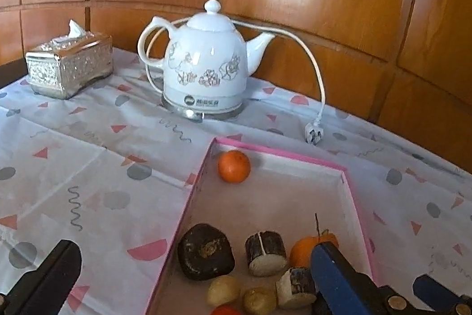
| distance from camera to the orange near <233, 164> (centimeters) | 31.3 |
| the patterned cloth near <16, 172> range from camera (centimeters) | 30.4 |
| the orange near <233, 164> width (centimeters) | 3.8 |
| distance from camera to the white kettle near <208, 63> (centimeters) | 40.5 |
